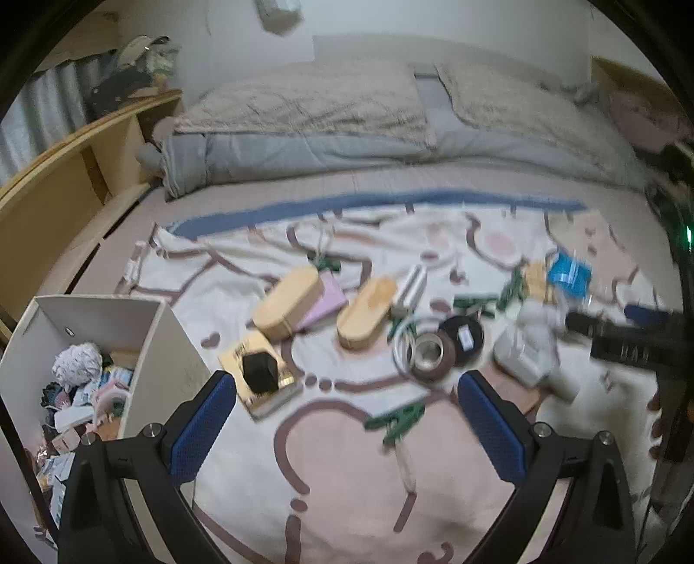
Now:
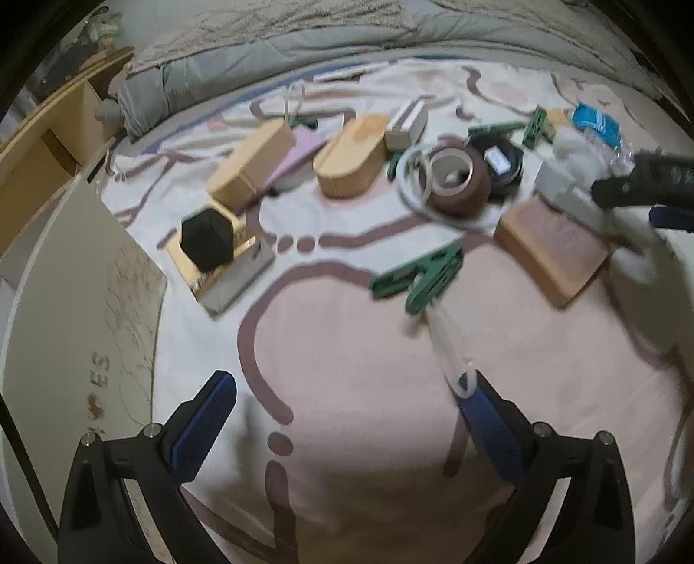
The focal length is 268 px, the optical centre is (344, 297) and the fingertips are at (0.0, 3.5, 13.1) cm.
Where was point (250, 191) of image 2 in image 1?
[287, 331]
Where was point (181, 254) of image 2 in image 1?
[240, 377]
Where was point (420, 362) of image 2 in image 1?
[388, 469]
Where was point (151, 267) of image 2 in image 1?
[203, 367]
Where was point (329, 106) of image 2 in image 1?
[352, 251]
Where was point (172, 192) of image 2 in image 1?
[213, 293]
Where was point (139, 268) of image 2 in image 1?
[197, 370]
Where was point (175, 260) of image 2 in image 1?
[228, 373]
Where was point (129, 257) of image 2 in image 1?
[192, 362]
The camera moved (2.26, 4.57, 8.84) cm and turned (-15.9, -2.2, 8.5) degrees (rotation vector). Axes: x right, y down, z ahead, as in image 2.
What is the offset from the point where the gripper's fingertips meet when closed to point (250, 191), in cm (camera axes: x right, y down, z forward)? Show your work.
Same point in image 1: (287, 331)
Lens distortion: too large to triangulate
Estimated depth ≈ 17.7 cm
Right of the camera ≈ -6.9 cm
Down from the camera ≈ -7.9 cm
Offset = (right, down, depth) - fingertips = (-6.9, -7.9, 17.7) - (0.0, 3.5, 13.1) = (-6.9, -11.4, 4.6) cm
Between the fingers? no
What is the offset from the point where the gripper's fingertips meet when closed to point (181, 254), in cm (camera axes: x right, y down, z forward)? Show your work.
Same point in image 1: (240, 377)
Lens distortion: too large to triangulate
Estimated depth ≈ 15.4 cm
Right of the camera ≈ -10.9 cm
Down from the camera ≈ -2.9 cm
Offset = (right, down, depth) - fingertips = (-10.9, -2.9, 15.4) - (0.0, 3.5, 13.1) = (-10.9, -6.4, 2.3) cm
Between the fingers? no
